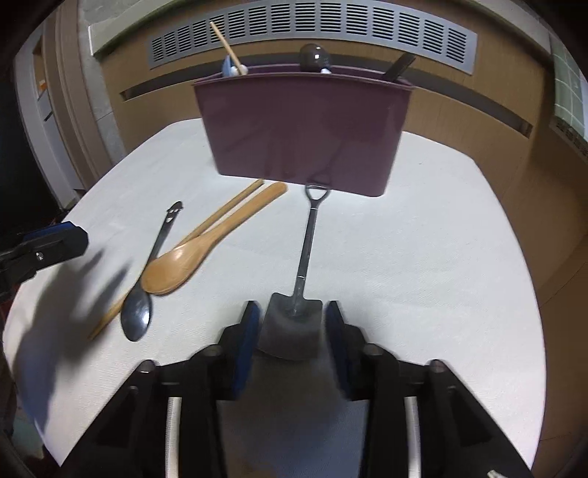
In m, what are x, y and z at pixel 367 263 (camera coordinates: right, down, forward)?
(0.051, 0.009, 0.147)

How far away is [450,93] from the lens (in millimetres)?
218

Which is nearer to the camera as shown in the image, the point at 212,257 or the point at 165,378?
the point at 165,378

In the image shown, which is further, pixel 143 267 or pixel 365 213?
pixel 365 213

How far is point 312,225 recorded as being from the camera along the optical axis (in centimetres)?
17.0

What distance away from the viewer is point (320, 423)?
0.287 feet

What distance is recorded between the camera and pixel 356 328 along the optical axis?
0.092 metres

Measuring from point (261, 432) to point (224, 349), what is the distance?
53 millimetres

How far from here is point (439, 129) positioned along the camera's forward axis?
26.6 cm

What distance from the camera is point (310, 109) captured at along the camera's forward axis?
0.144m

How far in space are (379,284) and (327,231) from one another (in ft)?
0.178

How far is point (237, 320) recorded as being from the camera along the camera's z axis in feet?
0.409

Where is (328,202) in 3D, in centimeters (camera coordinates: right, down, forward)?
(3.0, -3.9, 18.7)

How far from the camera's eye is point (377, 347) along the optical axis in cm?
7.7

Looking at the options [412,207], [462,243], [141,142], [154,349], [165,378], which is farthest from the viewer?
[141,142]

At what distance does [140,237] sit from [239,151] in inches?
4.76

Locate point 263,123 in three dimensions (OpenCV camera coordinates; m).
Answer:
(-0.024, -0.102, 0.164)

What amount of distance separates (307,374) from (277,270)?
68 mm

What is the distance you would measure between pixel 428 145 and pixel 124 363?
0.425 meters

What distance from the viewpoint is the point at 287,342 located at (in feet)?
0.380

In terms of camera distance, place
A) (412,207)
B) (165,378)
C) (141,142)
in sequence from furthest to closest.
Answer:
(141,142) > (412,207) > (165,378)

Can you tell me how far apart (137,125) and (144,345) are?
563mm

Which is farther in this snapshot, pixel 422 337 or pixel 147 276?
pixel 147 276
